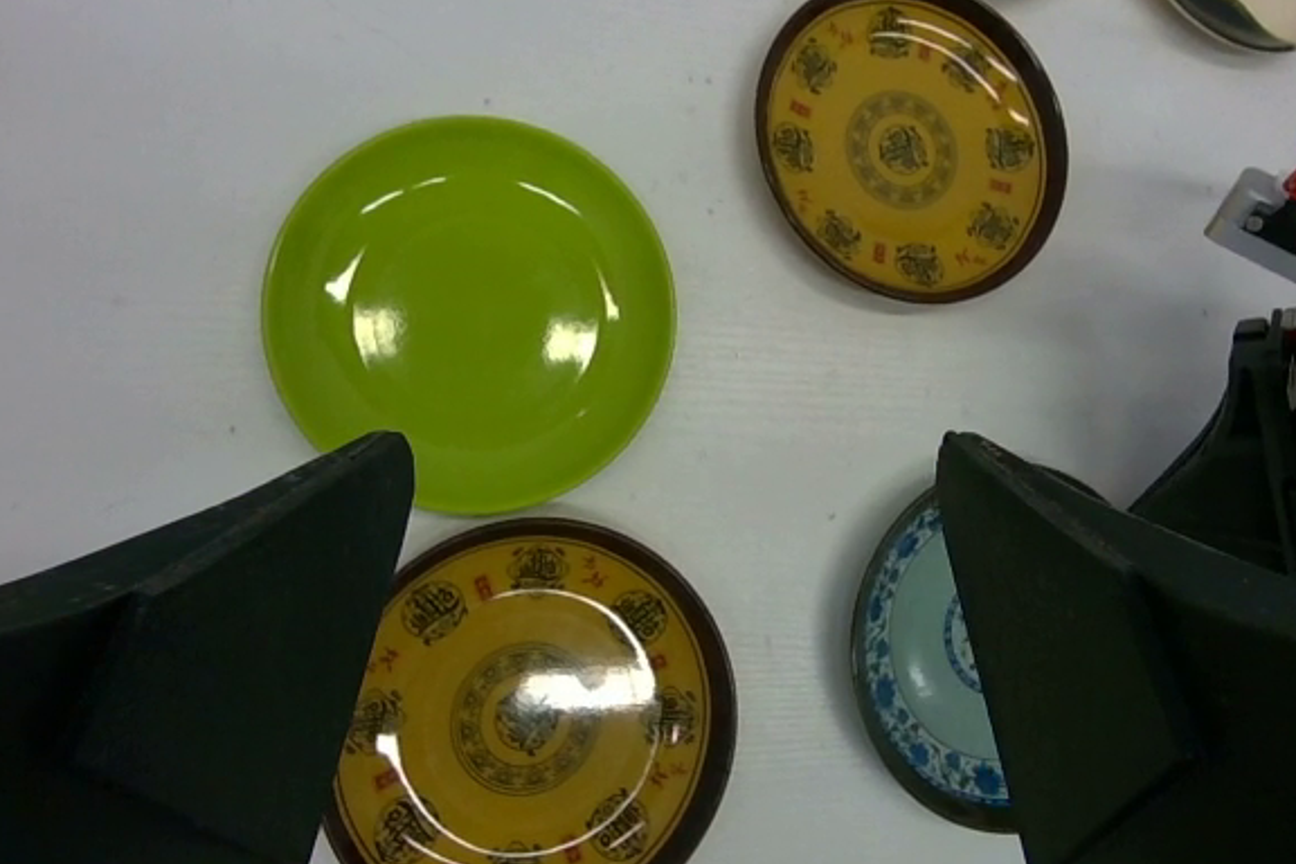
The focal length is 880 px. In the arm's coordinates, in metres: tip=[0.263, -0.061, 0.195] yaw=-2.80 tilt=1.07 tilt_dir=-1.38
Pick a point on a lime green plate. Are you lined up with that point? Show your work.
Lime green plate: at (471, 311)
Spot straight below the gripper: (566, 480)
Error right in the picture: about -0.037 m
Error up in the picture: about 0.064 m
Picture right, in the arm's axes = (cos(yaw), sin(yaw)) = (cos(-2.80), sin(-2.80)) = (-0.942, -0.335)
Picture up, in the arm's axes = (-sin(yaw), cos(yaw)) = (0.335, -0.942)
Move = error right * picture right + error up * picture up = -0.037 * (-0.942, -0.335) + 0.064 * (0.335, -0.942) = (0.056, -0.048) m
Goal = tip + move = (0.263, -0.061) + (0.056, -0.048) = (0.319, -0.109) m
Distance to move = sqrt(0.056^2 + (-0.048)^2) = 0.074 m
Lined up (within 0.02 m)? 0.074 >= 0.02, so no
